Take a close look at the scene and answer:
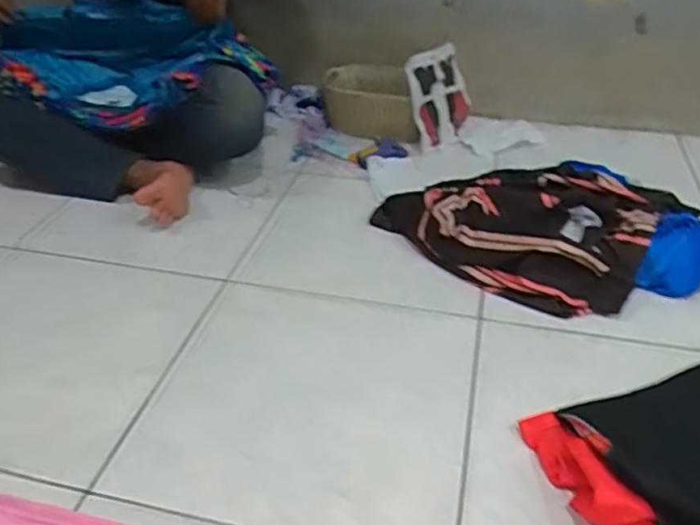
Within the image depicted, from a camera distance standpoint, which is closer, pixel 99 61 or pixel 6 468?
pixel 6 468

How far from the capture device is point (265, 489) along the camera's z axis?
0.68m

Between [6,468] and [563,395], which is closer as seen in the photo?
[6,468]

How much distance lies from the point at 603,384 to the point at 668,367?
0.11 meters

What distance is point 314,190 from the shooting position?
1.30 metres

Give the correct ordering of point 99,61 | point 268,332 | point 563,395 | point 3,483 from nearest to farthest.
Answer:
point 3,483 < point 563,395 < point 268,332 < point 99,61

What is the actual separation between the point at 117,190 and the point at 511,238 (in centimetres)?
75.2

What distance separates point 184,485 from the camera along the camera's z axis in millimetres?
689

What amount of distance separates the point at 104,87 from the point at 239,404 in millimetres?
893

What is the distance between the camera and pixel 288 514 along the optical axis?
2.164ft

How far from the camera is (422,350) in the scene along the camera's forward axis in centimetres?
85.8

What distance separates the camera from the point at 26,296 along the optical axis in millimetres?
993

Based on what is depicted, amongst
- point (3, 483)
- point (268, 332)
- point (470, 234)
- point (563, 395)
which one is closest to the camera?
point (3, 483)

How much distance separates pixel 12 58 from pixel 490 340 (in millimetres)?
1158

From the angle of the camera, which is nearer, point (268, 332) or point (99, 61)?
point (268, 332)

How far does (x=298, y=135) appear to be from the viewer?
58.86 inches

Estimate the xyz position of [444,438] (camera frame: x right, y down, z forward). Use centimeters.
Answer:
(11.2, 20.9, 74.7)

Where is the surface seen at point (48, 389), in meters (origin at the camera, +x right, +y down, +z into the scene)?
(-0.410, 0.173, 0.851)

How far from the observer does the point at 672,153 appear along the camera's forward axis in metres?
1.49

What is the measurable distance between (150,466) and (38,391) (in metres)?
0.24

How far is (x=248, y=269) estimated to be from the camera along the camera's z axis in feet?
3.46

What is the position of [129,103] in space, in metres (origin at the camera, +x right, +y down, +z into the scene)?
(-0.446, -0.323, 1.277)

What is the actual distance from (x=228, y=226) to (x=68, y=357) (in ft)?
1.20
